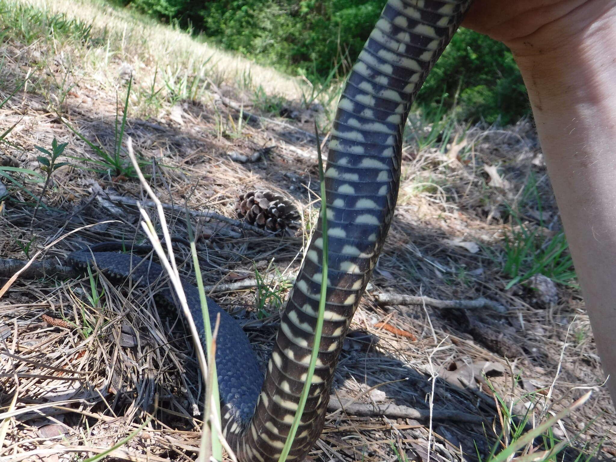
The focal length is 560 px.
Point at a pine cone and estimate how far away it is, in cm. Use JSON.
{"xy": [268, 212], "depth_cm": 56.9}
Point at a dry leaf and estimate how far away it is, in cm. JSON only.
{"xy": [464, 244], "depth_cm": 69.1}
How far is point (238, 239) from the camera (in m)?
0.544
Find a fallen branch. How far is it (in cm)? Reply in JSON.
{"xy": [400, 411], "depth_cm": 40.4}
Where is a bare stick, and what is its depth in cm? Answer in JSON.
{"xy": [192, 214], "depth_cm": 55.0}
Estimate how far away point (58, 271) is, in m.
0.428
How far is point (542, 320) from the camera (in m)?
0.583
